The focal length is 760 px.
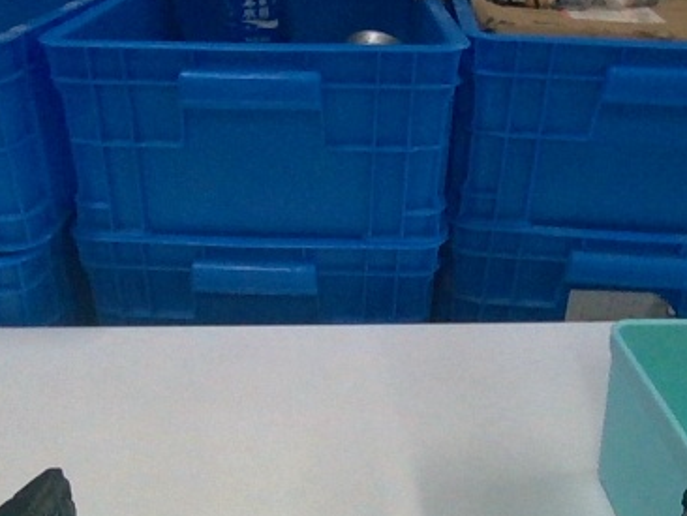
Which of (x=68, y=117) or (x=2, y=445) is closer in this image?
(x=2, y=445)

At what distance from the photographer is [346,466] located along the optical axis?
0.460 metres

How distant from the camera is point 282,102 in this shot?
55.9 cm

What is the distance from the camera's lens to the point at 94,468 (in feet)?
1.492

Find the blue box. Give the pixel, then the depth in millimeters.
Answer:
[644, 438], 380 millimeters

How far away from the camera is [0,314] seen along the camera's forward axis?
603 millimetres

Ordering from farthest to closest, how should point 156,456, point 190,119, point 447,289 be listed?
point 447,289 → point 190,119 → point 156,456

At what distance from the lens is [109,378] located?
53.7 centimetres

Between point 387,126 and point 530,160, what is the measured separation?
0.437 ft

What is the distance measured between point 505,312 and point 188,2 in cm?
53.9

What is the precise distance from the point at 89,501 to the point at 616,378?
0.306 metres

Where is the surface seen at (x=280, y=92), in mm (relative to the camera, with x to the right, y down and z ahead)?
(-46, -118, 556)

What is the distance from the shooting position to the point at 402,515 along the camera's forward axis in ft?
1.390

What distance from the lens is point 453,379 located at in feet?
1.775

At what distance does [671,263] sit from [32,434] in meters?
0.524

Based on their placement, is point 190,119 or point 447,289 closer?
point 190,119

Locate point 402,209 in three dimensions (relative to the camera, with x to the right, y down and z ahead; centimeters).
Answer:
(4.7, -3.8, 61.9)

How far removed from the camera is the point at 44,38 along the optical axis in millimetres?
560
